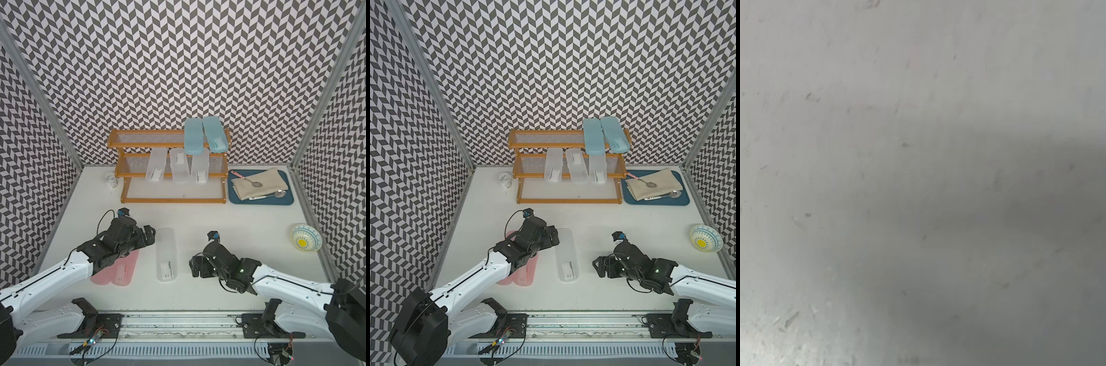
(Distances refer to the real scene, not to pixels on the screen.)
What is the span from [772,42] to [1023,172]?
3.53 inches

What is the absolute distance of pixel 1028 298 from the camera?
0.150 metres

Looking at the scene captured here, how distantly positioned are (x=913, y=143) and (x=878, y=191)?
18 millimetres

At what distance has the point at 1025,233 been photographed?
5.92 inches

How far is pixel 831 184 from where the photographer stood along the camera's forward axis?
0.156m

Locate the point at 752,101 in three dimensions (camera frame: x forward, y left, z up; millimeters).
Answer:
(160, 60, 27)

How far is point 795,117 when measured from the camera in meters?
0.158

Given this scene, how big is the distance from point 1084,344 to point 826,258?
2.79 inches

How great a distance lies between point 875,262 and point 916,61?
0.061m

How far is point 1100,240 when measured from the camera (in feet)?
0.488

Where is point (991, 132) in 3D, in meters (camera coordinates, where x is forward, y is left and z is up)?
(0.152, -0.018, 0.014)

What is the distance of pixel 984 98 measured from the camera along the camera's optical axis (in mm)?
153

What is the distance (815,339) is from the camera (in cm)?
15.6

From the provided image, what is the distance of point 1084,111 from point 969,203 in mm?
38

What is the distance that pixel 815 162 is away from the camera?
0.514ft

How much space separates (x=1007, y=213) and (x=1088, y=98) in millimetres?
36

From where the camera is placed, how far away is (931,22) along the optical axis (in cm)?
15.5

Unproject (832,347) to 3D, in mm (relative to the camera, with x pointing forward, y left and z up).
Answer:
(155, 29, -49)
